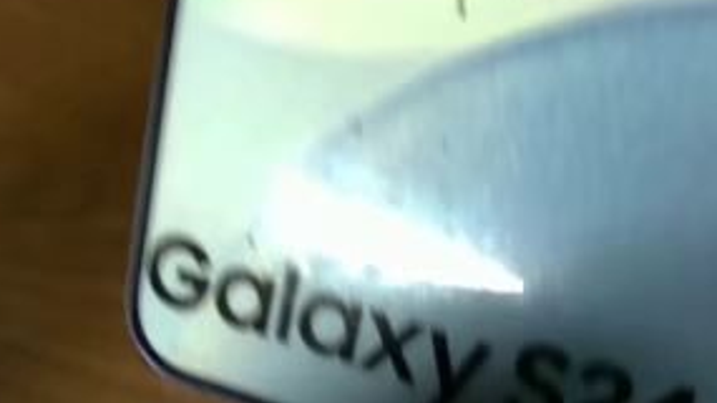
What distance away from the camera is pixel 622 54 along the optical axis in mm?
80

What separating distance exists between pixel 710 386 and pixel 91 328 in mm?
293

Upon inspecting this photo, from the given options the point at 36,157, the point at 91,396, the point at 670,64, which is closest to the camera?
the point at 670,64

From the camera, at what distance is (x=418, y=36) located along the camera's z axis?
84 mm

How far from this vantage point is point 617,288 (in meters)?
0.081

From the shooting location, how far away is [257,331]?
0.093 m

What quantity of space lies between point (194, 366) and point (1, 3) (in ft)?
1.141

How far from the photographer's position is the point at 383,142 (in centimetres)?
8.6

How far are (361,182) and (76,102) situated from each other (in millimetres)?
307

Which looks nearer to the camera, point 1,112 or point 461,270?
point 461,270

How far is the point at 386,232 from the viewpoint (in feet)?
0.285

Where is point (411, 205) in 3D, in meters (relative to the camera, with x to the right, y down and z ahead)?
(0.005, 0.001, 0.086)

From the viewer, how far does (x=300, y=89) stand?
0.088 metres

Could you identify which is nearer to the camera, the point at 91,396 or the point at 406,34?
the point at 406,34

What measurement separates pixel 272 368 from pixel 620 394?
0.038 metres

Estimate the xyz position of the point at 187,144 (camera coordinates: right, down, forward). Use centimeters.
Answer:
(-1.9, -0.6, 9.2)

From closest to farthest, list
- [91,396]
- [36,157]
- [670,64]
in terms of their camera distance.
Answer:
1. [670,64]
2. [91,396]
3. [36,157]

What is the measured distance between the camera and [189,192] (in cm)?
9.3

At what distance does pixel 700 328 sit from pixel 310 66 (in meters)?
0.048

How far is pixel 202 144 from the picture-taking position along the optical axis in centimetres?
9.2

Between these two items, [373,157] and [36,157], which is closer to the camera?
[373,157]

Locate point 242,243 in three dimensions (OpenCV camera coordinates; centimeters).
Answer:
(-1.3, 0.5, 9.1)

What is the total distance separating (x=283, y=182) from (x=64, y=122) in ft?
0.990
